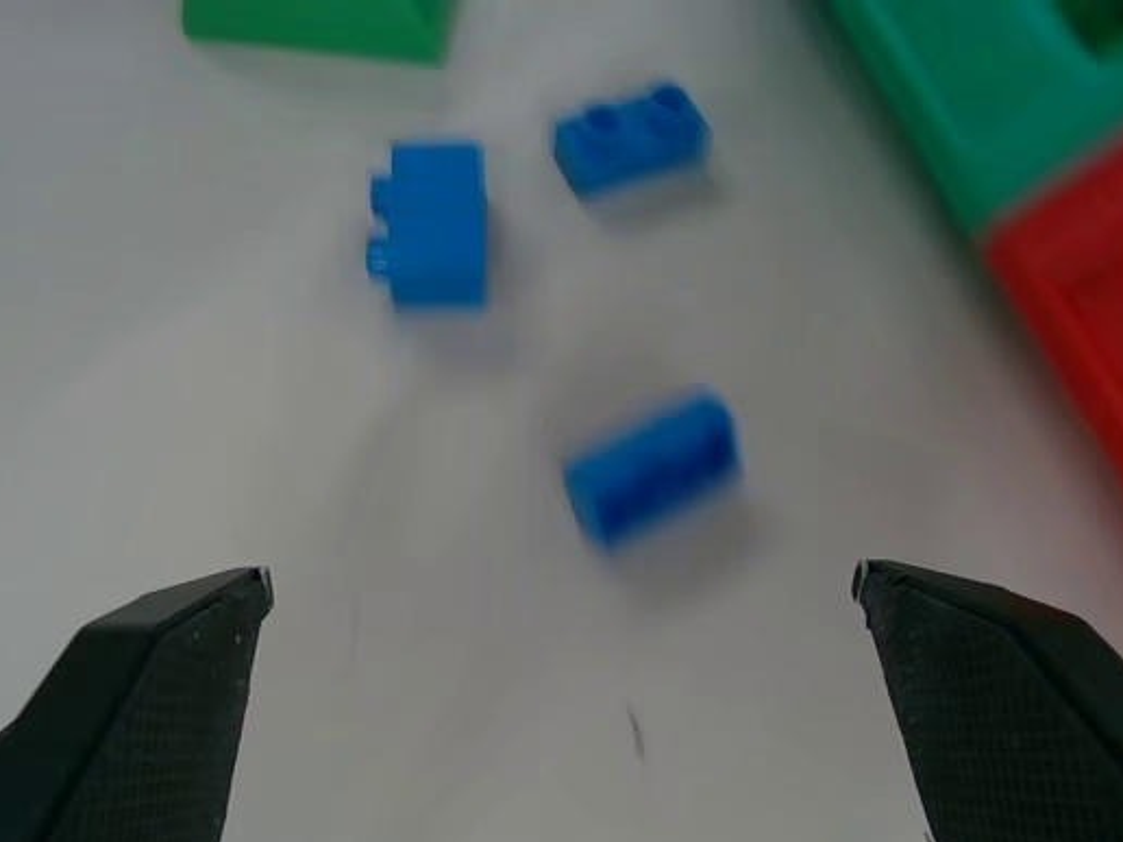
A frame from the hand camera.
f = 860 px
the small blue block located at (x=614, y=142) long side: 33 millimetres
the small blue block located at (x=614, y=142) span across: 18 millimetres
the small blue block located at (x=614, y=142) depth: 184 millimetres
